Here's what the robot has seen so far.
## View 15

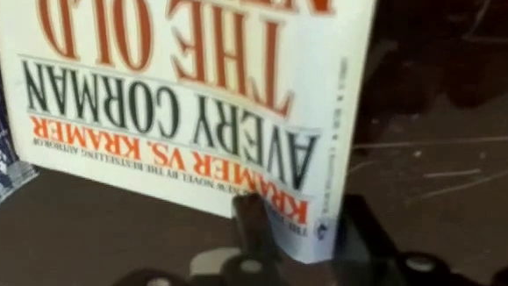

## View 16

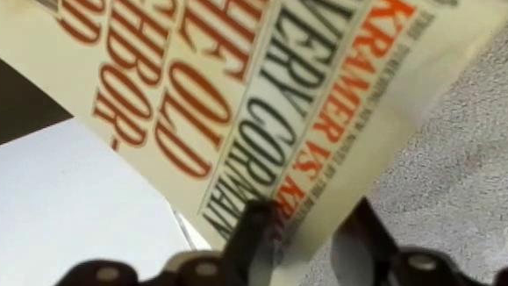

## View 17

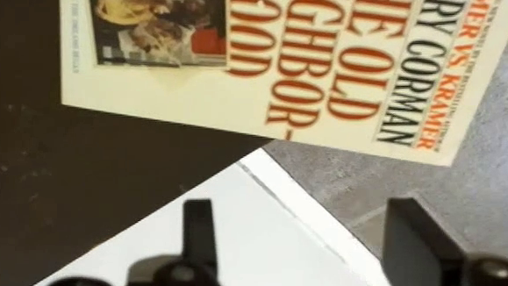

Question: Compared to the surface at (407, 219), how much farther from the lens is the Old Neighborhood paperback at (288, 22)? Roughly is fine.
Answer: 10 cm

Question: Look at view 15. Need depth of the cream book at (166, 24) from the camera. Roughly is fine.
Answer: 16 cm

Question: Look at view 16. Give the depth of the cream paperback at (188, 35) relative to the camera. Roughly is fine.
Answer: 17 cm

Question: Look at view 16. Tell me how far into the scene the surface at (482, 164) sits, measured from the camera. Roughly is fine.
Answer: 100 cm

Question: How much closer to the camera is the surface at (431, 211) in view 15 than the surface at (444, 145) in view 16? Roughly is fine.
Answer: 80 cm

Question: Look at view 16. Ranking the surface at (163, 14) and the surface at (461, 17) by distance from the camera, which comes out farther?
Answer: The surface at (163, 14)

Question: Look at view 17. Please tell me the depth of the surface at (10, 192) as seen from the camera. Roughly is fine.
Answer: 36 cm

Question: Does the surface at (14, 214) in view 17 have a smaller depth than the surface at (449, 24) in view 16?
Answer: No

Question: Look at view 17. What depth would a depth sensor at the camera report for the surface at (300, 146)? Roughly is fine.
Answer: 132 cm

